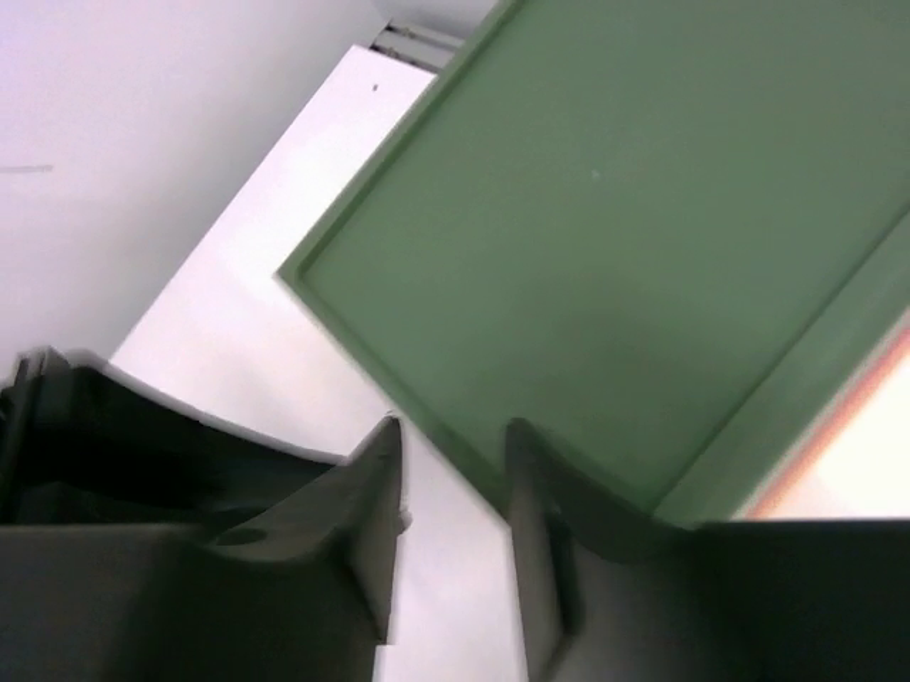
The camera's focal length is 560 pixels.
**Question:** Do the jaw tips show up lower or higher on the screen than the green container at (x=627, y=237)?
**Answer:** Lower

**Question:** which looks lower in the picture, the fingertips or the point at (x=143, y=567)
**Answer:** The point at (x=143, y=567)

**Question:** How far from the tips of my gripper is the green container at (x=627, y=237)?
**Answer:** Approx. 78 millimetres

